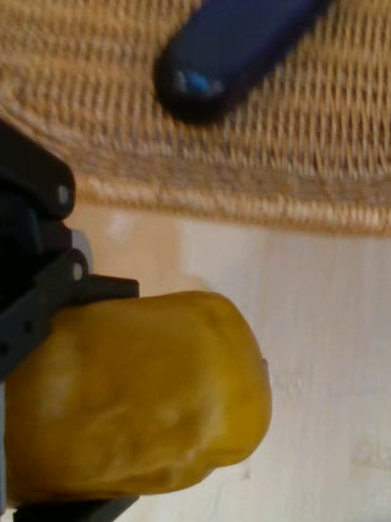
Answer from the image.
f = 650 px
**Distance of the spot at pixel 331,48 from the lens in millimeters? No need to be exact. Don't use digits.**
three hundred twenty-nine millimetres

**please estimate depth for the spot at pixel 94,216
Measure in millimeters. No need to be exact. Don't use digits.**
three hundred twenty-one millimetres

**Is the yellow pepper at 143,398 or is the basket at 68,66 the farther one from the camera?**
the basket

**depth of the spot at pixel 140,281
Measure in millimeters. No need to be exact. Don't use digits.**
three hundred fifteen millimetres

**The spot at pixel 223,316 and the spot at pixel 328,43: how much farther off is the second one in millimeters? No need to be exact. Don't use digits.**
one hundred seventy-one millimetres

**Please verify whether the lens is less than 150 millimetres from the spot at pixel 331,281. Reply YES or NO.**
NO

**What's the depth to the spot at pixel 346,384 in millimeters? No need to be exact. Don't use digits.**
three hundred seven millimetres

